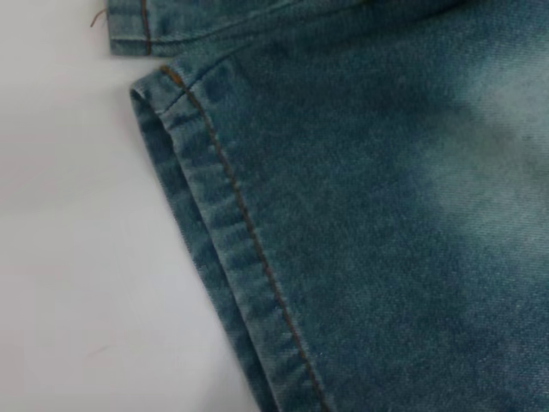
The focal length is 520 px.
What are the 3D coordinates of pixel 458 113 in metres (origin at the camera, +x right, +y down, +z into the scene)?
(0.073, -0.036, 0.203)

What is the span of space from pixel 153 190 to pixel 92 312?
0.180 ft

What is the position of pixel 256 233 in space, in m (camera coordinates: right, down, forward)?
(-0.005, 0.010, 0.208)

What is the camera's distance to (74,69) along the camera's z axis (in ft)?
0.709

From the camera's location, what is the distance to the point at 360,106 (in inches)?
8.11

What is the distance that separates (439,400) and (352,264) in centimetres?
6.1

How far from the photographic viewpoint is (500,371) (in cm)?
20.2

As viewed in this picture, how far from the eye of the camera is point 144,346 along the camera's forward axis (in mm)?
210

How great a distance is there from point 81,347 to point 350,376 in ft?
0.352

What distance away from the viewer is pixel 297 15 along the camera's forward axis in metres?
0.204

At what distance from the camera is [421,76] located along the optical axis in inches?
7.83

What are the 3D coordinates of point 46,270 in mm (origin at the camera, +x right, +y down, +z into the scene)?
(-90, 25, 213)

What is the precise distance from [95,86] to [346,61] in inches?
4.00

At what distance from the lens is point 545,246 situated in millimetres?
205

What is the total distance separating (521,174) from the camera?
20.5cm

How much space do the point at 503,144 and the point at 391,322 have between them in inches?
3.20

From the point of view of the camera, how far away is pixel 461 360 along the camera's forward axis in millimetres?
203

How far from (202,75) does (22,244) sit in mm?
100
